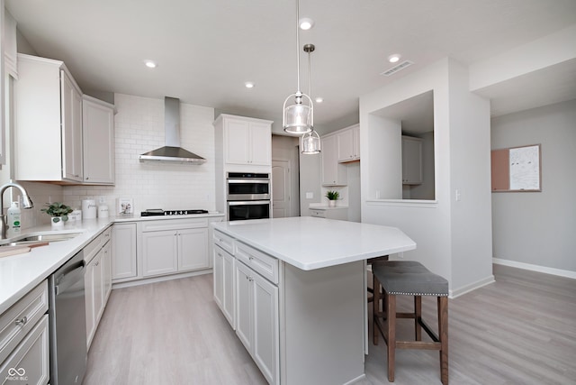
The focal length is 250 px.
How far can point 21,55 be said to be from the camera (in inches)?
85.6

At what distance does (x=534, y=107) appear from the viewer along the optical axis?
146 inches

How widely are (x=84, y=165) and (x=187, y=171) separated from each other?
1403mm

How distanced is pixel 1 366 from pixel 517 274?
504 centimetres

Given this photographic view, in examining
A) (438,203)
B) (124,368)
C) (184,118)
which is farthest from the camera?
(184,118)

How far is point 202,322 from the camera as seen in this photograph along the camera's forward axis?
2.41 meters

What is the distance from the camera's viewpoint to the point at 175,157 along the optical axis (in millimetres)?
3734

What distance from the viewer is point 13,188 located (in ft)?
7.30

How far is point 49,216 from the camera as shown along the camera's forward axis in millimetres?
2877

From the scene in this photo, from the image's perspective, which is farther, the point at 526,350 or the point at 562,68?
the point at 562,68

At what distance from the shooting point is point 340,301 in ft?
5.13

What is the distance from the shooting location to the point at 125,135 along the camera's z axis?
379 centimetres

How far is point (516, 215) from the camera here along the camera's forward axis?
3.94m

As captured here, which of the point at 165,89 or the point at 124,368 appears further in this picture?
the point at 165,89

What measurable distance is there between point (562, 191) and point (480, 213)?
1.37m

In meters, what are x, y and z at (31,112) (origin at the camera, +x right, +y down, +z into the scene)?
(-2.26, -0.71, 2.24)

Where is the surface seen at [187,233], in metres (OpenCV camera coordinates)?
(-1.46, 0.60, 3.71)

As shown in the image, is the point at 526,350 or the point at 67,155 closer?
the point at 526,350

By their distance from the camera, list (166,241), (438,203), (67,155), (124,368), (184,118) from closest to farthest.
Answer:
(124,368) → (67,155) → (438,203) → (166,241) → (184,118)

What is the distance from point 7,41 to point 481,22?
13.2 ft

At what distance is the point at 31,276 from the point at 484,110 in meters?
4.51

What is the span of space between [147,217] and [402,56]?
3.73m

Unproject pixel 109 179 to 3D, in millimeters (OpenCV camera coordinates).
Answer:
(-2425, -171, 3449)
